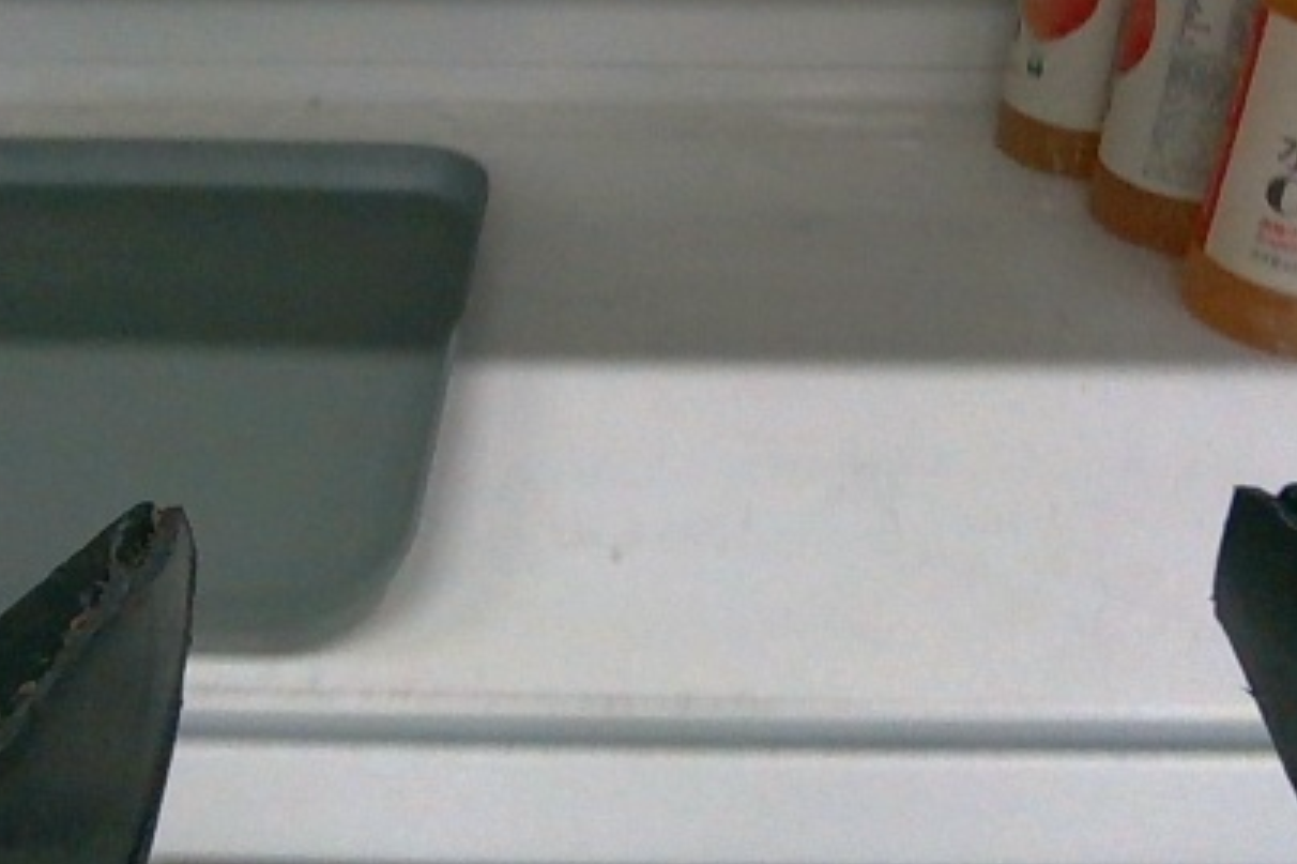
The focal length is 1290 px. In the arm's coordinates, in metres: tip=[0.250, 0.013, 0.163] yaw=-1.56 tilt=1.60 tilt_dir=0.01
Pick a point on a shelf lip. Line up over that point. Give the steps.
Shelf lip: at (823, 769)
Going straight down, the gripper lands: below the image
Offset right in the image: about 0.038 m
Offset up in the image: about 0.112 m
Image right, in the arm's axes = (cos(yaw), sin(yaw)) = (cos(-1.56), sin(-1.56)) = (0.011, -1.000)
Image up, in the arm's axes = (-sin(yaw), cos(yaw)) = (1.000, 0.011)
Move = offset right * image right + offset up * image up = 0.038 * (0.011, -1.000) + 0.112 * (1.000, 0.011) = (0.112, -0.037) m
New position = tip + move = (0.250, 0.013) + (0.112, -0.037) = (0.362, -0.024) m
Distance to move = sqrt(0.112^2 + (-0.037)^2) = 0.118 m
Lined up to begin with (within 0.02 m)? 0.118 >= 0.02, so no
